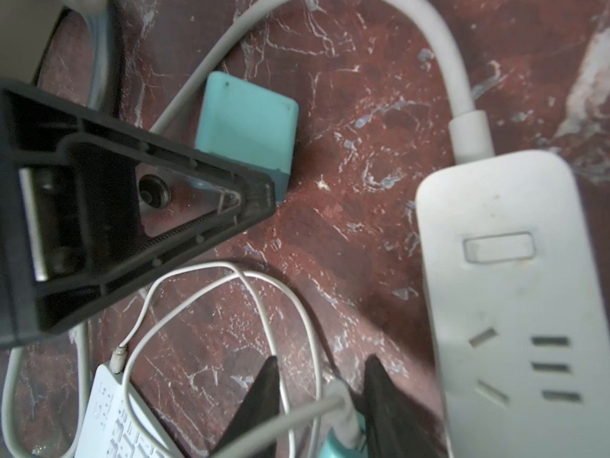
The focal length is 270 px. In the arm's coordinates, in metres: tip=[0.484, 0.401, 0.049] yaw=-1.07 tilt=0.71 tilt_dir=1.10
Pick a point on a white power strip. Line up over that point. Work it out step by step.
White power strip: pixel (529, 381)
Going straight down, the gripper lands at: (349, 342)
Offset right in the image ≈ 0.061 m
Offset up in the image ≈ 0.008 m, ignoring height (the point only appears below the landing spot because of the viewpoint)
Image right, in the arm's axes = (cos(yaw), sin(yaw)) = (cos(-1.07), sin(-1.07)) = (0.480, -0.877)
Image up, in the arm's axes = (-sin(yaw), cos(yaw)) = (0.877, 0.480)
Move = offset right × image right + offset up × image up = 0.061 × (0.480, -0.877) + 0.008 × (0.877, 0.480) = (0.036, -0.050) m
Target = tip + move = (0.484, 0.401) + (0.036, -0.050) = (0.520, 0.351) m
Distance to move = √(0.036² + (-0.050)²) = 0.062 m
Lined up before moving (within 0.02 m)? 0.062 ≥ 0.02, so no
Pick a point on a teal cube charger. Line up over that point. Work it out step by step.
Teal cube charger: pixel (248, 118)
Going straight down, the gripper lands at: (349, 342)
Offset right in the image ≈ -0.038 m
Offset up in the image ≈ 0.094 m
Image right, in the arm's axes = (cos(yaw), sin(yaw)) = (cos(-1.07), sin(-1.07)) = (0.480, -0.877)
Image up, in the arm's axes = (-sin(yaw), cos(yaw)) = (0.877, 0.480)
Move = offset right × image right + offset up × image up = -0.038 × (0.480, -0.877) + 0.094 × (0.877, 0.480) = (0.064, 0.078) m
Target = tip + move = (0.484, 0.401) + (0.064, 0.078) = (0.548, 0.479) m
Distance to move = √(0.064² + 0.078²) = 0.101 m
Lined up before moving (within 0.02 m)? 0.101 ≥ 0.02, so no
